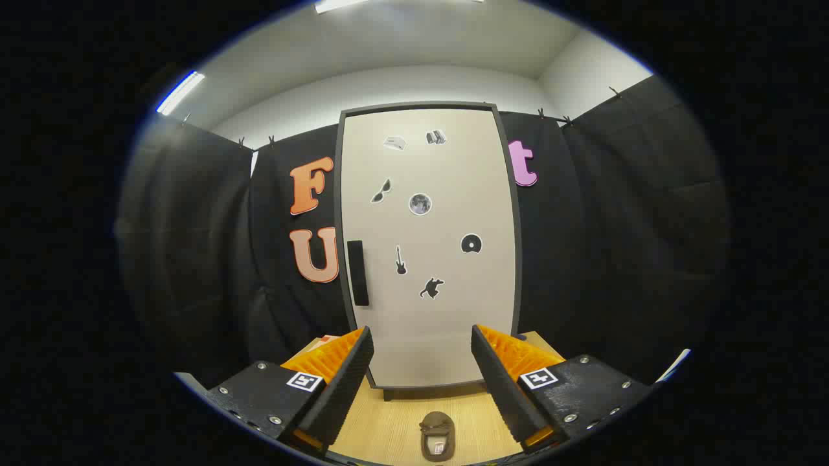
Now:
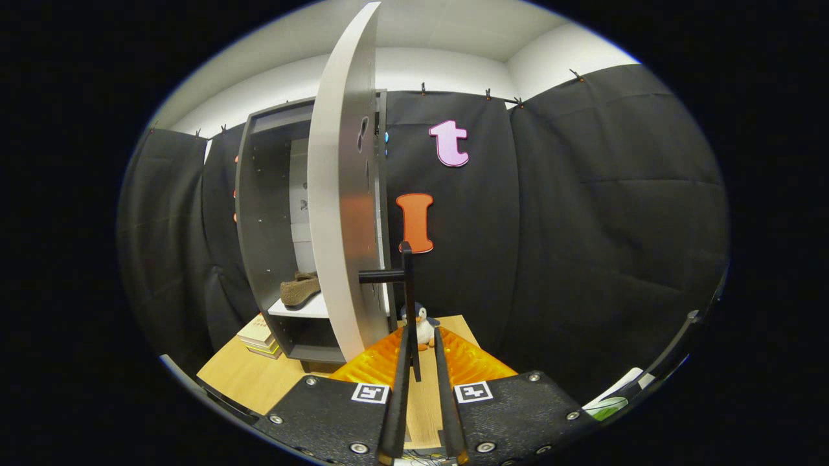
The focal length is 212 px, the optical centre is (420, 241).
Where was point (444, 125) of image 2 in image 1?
[512, 145]
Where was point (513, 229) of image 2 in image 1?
[580, 243]
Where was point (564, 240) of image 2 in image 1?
[624, 249]
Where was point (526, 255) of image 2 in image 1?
[592, 266]
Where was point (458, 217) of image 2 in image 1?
[534, 234]
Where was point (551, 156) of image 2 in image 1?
[606, 171]
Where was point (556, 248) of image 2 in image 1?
[618, 257]
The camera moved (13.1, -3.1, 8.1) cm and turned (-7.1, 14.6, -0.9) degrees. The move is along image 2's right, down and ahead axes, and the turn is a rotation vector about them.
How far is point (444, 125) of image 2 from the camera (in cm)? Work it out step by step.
In image 1: (512, 145)
Lens distortion: too large to triangulate
Depth by eye ≈ 84.9 cm
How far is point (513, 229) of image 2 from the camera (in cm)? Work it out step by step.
In image 1: (580, 243)
Lens distortion: too large to triangulate
Depth by eye ≈ 95.9 cm
